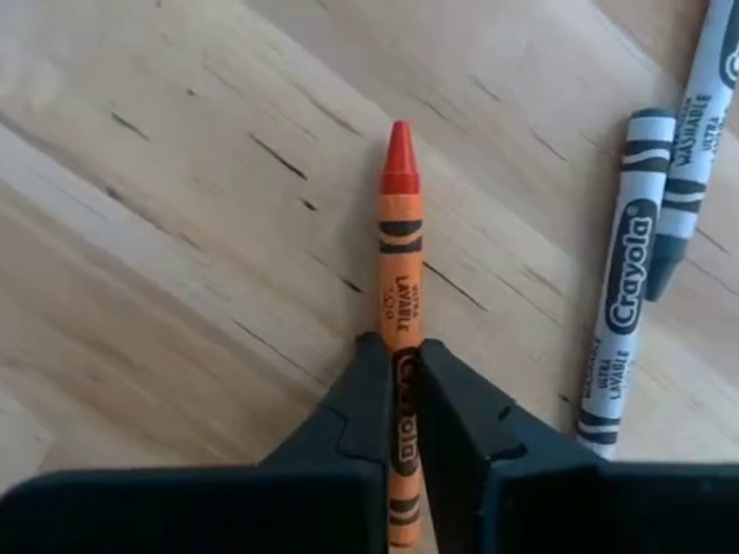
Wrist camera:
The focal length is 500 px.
The estimated depth of the wrapped shaft near [397, 314] from the camera is 10.3 cm.
Measured from the camera, the orange-red crayon near [397, 231] is 9.9 cm away.
The surface at [207, 427] lies at roughly 11.0 cm from the camera.
The surface at [662, 208] lies at roughly 10.8 cm from the camera.
The surface at [421, 182] is at a depth of 10.6 cm.
In the real scene, the orange-red crayon near [397, 231] and the surface at [162, 68] are separated by 5.6 cm, point to point.
The surface at [30, 322] has a depth from the camera of 10.1 cm.
